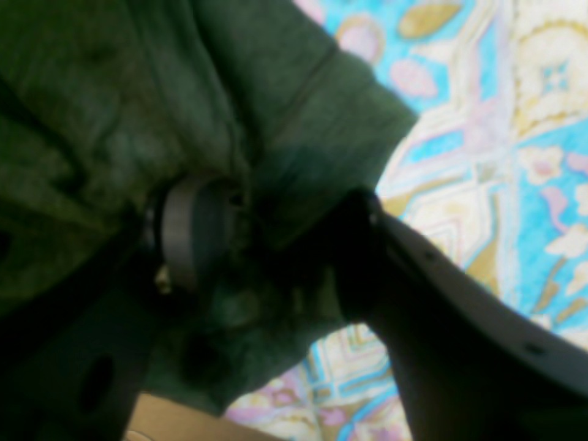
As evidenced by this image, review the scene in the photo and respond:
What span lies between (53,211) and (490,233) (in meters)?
0.152

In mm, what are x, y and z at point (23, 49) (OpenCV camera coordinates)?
(-72, -46, 84)

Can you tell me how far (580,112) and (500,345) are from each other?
0.353 ft

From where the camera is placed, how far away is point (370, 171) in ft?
0.353

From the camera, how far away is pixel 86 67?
87mm

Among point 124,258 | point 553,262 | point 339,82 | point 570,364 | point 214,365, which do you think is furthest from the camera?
point 553,262

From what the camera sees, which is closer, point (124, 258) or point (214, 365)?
point (124, 258)

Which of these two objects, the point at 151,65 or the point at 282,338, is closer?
the point at 151,65

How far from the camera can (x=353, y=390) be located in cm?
15.1

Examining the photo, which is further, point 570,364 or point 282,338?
point 282,338

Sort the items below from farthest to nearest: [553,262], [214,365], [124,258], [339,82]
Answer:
[553,262], [214,365], [339,82], [124,258]

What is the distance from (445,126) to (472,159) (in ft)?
0.053

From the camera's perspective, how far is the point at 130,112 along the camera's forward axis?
93 millimetres

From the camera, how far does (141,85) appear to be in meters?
0.090

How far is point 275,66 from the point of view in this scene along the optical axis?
9.2cm

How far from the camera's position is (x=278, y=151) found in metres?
0.099

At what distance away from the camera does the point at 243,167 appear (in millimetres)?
100

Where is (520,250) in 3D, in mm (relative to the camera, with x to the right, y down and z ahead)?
(87, 12, 136)

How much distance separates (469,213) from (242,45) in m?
0.098

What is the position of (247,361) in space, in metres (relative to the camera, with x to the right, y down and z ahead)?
(-0.017, 0.050, 0.119)

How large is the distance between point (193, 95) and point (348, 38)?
5.0 centimetres

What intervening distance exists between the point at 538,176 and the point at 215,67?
4.63 inches

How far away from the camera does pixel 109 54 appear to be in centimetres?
8.7
